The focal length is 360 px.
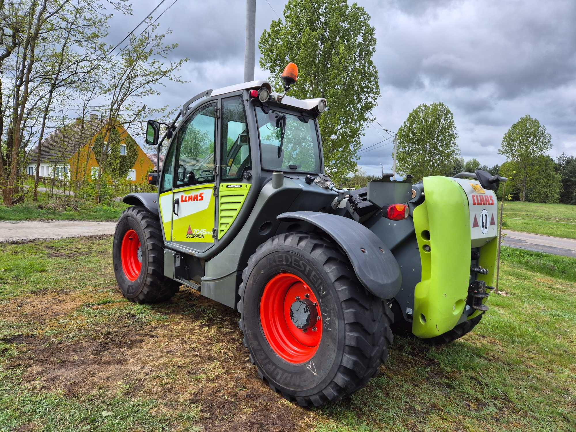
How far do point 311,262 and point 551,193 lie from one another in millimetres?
54046

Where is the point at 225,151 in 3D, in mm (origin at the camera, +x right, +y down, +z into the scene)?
(-561, -584, 3242)

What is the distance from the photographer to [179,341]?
3227 mm

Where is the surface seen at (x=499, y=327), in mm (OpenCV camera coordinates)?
(2397, 1257, 4062)

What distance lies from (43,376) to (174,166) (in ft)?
7.38

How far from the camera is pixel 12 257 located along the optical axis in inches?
238

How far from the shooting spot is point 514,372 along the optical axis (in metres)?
3.02

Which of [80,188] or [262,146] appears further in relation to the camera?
[80,188]

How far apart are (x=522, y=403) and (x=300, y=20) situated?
47.4ft

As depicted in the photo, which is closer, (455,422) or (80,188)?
(455,422)

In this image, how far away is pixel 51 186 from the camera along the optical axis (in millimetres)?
13180

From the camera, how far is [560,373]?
120 inches

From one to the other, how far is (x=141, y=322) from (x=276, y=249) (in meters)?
2.01

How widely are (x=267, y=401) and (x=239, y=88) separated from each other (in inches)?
98.3

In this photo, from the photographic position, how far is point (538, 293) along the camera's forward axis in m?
5.86

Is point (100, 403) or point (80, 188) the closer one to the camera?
point (100, 403)

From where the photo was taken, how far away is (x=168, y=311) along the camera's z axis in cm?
402

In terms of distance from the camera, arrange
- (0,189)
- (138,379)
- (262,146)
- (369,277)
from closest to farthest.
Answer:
(369,277), (138,379), (262,146), (0,189)

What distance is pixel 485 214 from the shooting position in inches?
107

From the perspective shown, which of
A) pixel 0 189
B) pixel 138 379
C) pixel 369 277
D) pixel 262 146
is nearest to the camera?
pixel 369 277

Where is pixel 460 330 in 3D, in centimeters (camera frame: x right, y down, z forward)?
(155, 103, 322)

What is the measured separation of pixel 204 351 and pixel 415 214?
6.72 feet

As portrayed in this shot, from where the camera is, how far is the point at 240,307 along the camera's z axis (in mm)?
2697
